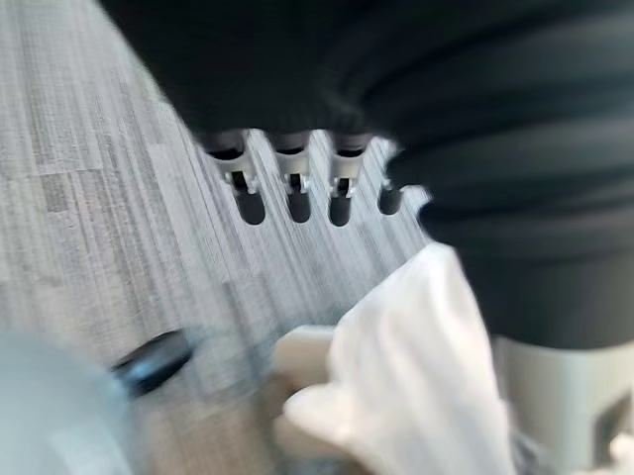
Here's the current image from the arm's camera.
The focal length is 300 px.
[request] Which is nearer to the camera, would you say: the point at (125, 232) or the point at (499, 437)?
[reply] The point at (499, 437)
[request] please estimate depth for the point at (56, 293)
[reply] Approximately 45 cm
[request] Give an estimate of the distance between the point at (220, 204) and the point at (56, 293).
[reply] Approximately 28 cm
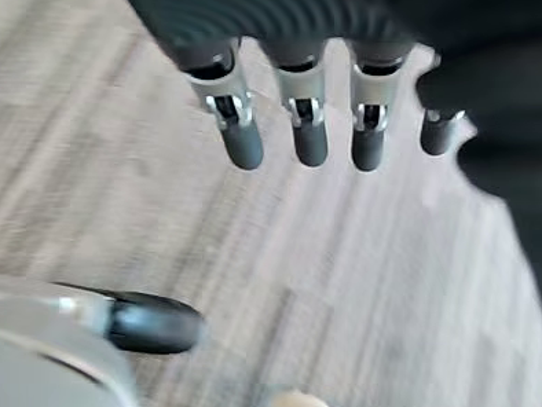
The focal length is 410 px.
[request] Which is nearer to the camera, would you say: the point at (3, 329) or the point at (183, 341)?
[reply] The point at (3, 329)
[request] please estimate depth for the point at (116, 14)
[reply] Approximately 65 cm
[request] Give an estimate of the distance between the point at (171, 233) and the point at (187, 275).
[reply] Approximately 6 cm
